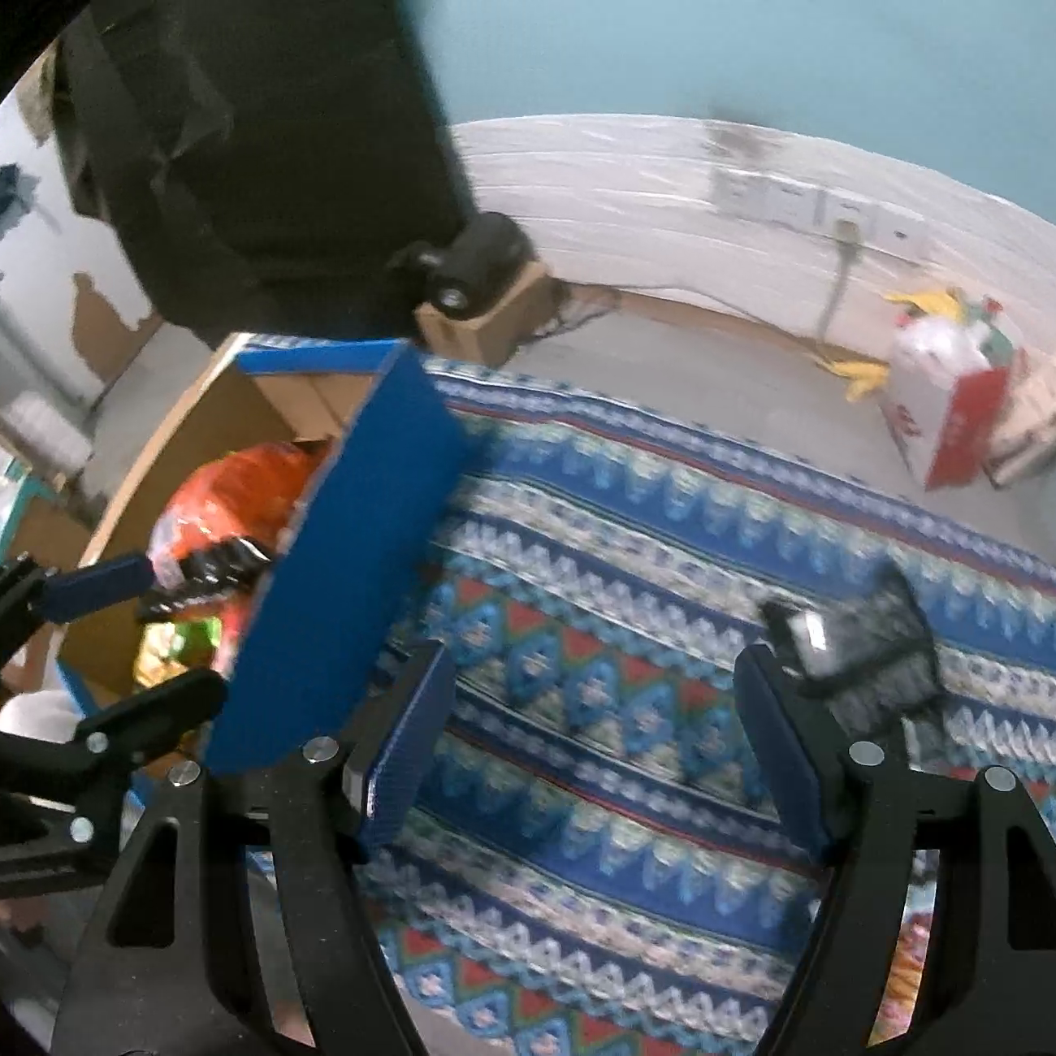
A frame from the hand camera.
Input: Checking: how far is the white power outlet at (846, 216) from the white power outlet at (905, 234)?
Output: The distance is about 93 millimeters.
